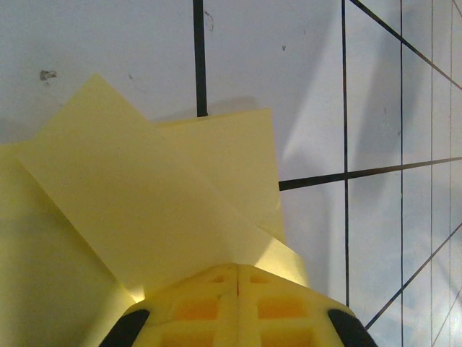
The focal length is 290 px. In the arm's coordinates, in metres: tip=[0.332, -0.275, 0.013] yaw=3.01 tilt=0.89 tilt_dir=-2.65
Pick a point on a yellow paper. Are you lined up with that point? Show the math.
Yellow paper: pixel (159, 224)
Spot straight below the gripper: (224, 275)
Error right in the image: about -0.029 m
Error up in the image: about 0.021 m
Image right, in the arm's axes = (cos(yaw), sin(yaw)) = (cos(3.01), sin(3.01)) = (-0.991, 0.131)
Image up, in the arm's axes = (-sin(yaw), cos(yaw)) = (-0.131, -0.991)
Move = error right * image right + error up * image up = -0.029 * (-0.991, 0.131) + 0.021 * (-0.131, -0.991) = (0.026, -0.025) m
Target = tip + move = (0.332, -0.275) + (0.026, -0.025) = (0.358, -0.300) m
Distance to move = sqrt(0.026^2 + (-0.025)^2) = 0.036 m
Lined up (within 0.02 m)? 0.036 >= 0.02, so no
